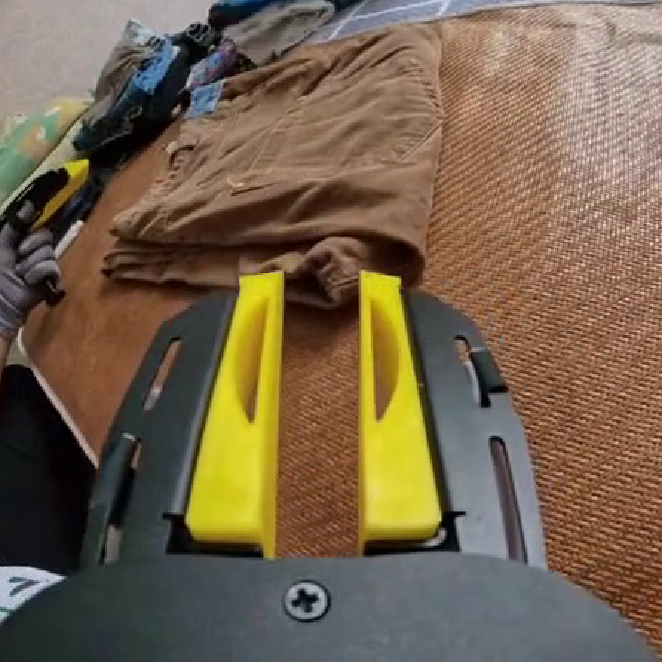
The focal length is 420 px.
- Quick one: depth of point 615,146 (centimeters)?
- Approx. 33.1 centimeters.
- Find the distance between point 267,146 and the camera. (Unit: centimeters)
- Approx. 54.7 centimeters.
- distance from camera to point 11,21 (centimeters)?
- Approx. 112.1 centimeters.
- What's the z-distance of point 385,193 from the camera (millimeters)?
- Approx. 393 millimeters.
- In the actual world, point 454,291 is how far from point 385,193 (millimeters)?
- Approx. 124 millimeters.
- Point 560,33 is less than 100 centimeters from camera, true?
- Yes.
